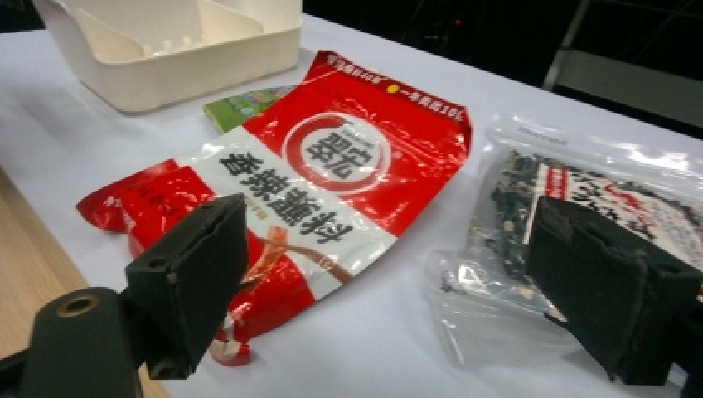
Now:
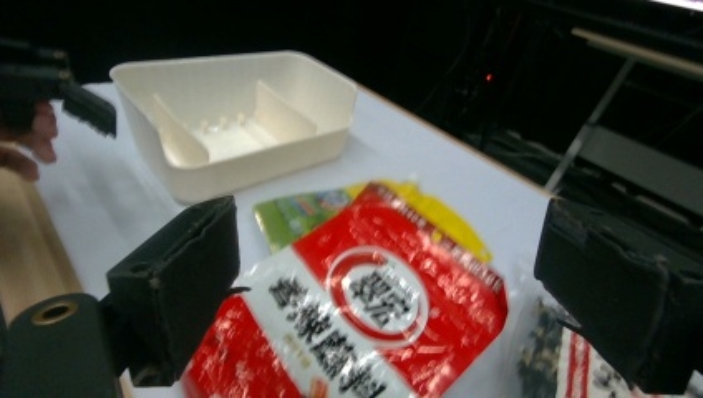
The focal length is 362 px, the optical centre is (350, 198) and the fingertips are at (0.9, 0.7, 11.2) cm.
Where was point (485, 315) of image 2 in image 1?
[450, 144]
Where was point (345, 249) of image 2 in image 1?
[300, 119]
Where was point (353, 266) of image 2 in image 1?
[310, 132]
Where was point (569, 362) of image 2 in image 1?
[546, 186]
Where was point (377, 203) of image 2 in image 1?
[329, 72]
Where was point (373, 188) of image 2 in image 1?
[323, 57]
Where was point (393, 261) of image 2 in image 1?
[352, 120]
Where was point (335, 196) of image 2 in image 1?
[290, 87]
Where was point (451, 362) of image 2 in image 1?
[417, 194]
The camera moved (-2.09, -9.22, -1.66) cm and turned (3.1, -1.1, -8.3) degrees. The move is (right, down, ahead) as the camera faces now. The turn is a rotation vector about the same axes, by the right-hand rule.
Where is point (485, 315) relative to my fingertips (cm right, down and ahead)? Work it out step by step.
Same point in image 1: (450, 144)
Lens distortion: small
With the camera's turn undone = (450, 144) rotated by (-3.1, 1.1, 8.3) degrees = (462, 179)
Shift in y = 179 - 315 = -136 px
Pixels from centre = 179 - 198 = -19 px
Depth = (focal length * move down - pixels from centre * move ahead) / shift = (362 * (-9.22) - (-19) * (-1.66)) / (-136) = (-3337.64 - 31.54) / (-136) = -3369.18 / (-136) = 24.8 cm
Right of the camera = (x - centre x) * depth / focal length = (485 - 350) * 24.8 / 362 = 9.2 cm
Down from the camera = (y - centre y) * depth / focal length = (315 - 198) * 24.8 / 362 = 8.0 cm
Offset = (right, down, depth) - fingertips = (9.2, 8.0, 24.8) - (0.9, 0.7, 11.2) = (8.3, 7.3, 13.6) cm
Would closing now pinch that exact spot? no
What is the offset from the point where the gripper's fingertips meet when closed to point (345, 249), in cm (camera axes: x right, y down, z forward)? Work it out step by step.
Same point in image 1: (300, 119)
Lens distortion: small
With the camera's turn undone = (300, 119) rotated by (-3.1, 1.1, 8.3) degrees = (318, 134)
Shift in y = 134 - 249 = -115 px
Pixels from centre = 134 - 198 = -64 px
Depth = (focal length * move down - pixels from centre * move ahead) / shift = (362 * (-9.22) - (-64) * (-1.66)) / (-115) = (-3337.64 - 106.24) / (-115) = -3443.88 / (-115) = 29.9 cm
Right of the camera = (x - centre x) * depth / focal length = (345 - 350) * 29.9 / 362 = -0.4 cm
Down from the camera = (y - centre y) * depth / focal length = (249 - 198) * 29.9 / 362 = 4.2 cm
Offset = (right, down, depth) - fingertips = (-0.4, 4.2, 29.9) - (0.9, 0.7, 11.2) = (-1.3, 3.5, 18.7) cm
Would closing now pinch that exact spot? no
